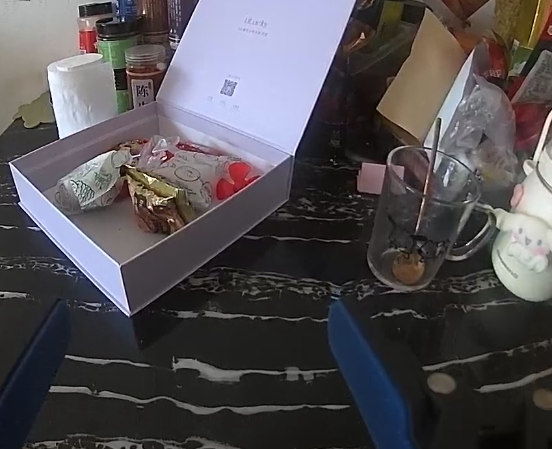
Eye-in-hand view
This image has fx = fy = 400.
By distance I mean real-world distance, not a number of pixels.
Estimate the distance that separates the point at [350, 243] and the point at [412, 10].
40.9cm.

What's the camera depth reading for the point at [236, 351]?
30.2cm.

The point at [52, 408] or the point at [106, 29], farther from camera?
The point at [106, 29].

